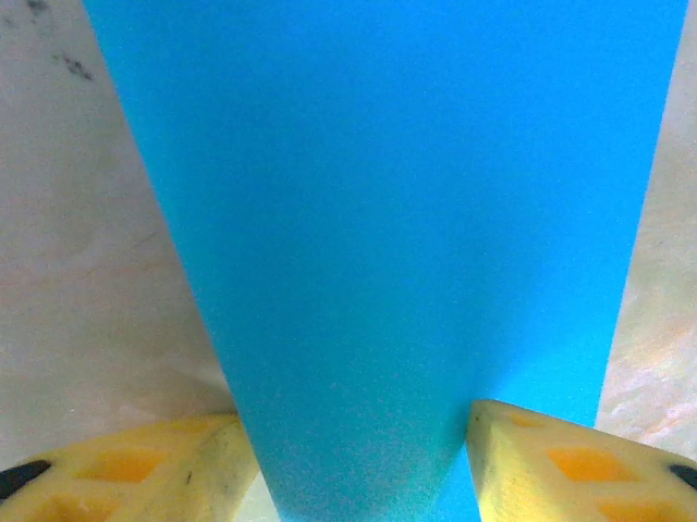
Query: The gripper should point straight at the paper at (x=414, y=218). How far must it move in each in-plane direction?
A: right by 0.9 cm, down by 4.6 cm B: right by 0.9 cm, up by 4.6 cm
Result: B
